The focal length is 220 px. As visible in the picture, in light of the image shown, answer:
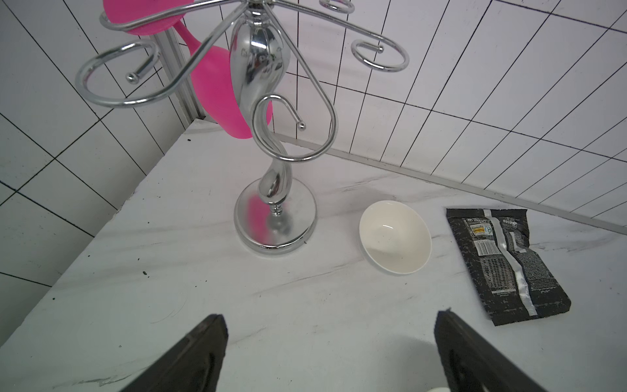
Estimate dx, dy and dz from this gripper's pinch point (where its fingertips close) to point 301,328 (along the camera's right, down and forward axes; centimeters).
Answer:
(-3.3, 12.8, 22.3)

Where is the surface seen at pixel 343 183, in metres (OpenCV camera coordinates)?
(0.039, -0.027, 0.464)

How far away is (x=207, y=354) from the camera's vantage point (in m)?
0.084

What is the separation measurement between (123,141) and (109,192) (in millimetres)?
87

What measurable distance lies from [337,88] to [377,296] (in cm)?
35.9

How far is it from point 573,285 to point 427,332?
320mm

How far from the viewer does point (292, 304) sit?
0.333 m

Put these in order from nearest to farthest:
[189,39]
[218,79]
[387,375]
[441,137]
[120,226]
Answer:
[189,39]
[218,79]
[387,375]
[120,226]
[441,137]

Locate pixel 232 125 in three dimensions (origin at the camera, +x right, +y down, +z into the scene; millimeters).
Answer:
(-120, -87, 285)

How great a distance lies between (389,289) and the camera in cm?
36.3

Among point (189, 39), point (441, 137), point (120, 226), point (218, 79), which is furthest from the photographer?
point (441, 137)

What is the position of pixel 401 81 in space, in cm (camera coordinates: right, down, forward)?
(13.6, -19.4, 39.4)

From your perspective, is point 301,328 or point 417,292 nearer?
point 301,328

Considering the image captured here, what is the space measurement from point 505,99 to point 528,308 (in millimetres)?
333

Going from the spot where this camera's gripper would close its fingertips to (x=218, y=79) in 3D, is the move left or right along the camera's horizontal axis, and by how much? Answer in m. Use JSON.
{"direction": "left", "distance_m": 0.117}

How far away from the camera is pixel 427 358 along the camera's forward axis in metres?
0.319

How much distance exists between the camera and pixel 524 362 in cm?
33.3

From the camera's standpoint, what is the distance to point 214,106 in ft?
0.868

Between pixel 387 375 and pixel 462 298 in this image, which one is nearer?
pixel 387 375

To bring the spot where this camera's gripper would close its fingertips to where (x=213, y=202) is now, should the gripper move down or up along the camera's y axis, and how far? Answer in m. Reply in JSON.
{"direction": "up", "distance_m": 0.042}

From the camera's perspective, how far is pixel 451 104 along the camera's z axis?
0.403m

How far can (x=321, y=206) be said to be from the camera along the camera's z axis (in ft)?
1.406

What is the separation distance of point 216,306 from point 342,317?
18.6cm

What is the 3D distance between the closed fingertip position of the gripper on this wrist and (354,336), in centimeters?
27.0

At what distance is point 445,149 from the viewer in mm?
476

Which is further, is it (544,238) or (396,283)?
(544,238)

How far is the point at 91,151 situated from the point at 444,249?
2.033ft
